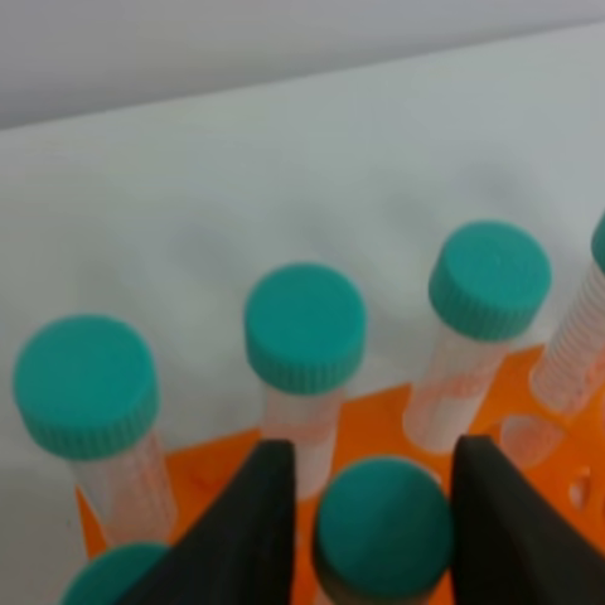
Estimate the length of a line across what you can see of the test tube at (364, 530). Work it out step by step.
Real span ≈ 1.9 cm
Endpoints: (314, 530), (453, 530)
Span in the image = 453 - 314 = 139 px
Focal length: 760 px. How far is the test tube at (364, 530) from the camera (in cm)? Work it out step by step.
Distance = focal length × real span / span in the image = 760 × 1.9 / 139 = 10.4 cm
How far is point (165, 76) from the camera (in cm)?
32.2
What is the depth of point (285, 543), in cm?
10.5
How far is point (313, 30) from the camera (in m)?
0.330
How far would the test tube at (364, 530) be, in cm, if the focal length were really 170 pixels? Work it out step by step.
Distance = focal length × real span / span in the image = 170 × 1.9 / 139 = 2.3 cm
